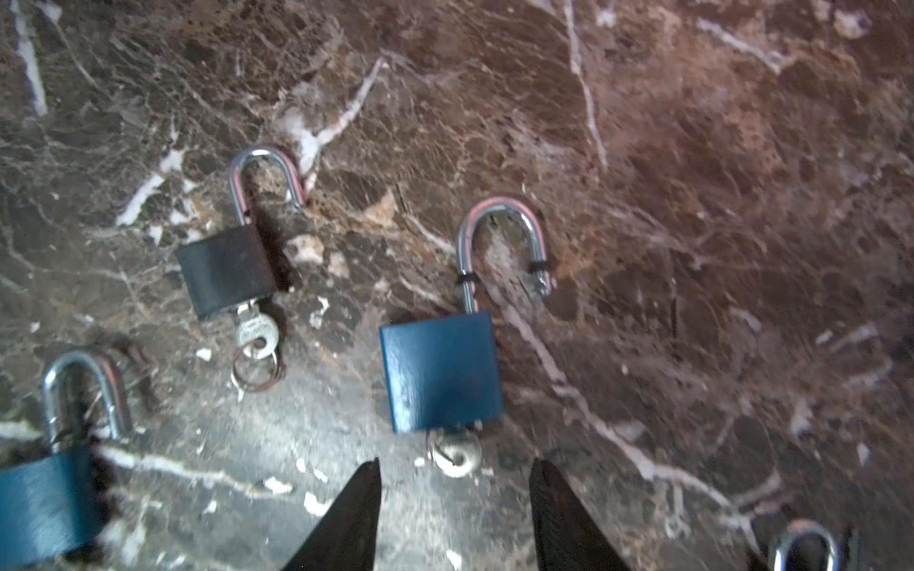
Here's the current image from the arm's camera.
After exchanging the two side halves of this picture, would the right half contain the dark padlock at pixel <227, 269>? Yes.
If the image were displayed upside down on a monitor, which of the blue padlock at pixel <441, 370> or the dark padlock at pixel <227, 269> would a viewer see further up the screen? The blue padlock.
Scanning this photo from top to bottom, which do you reach first, the silver key at pixel <455, 452> or the dark padlock at pixel <227, 269>? The dark padlock.
If a detector's box slid from the blue padlock at pixel <441, 370> onto the dark padlock at pixel <227, 269> by mistake, did it slide left or right? Left.
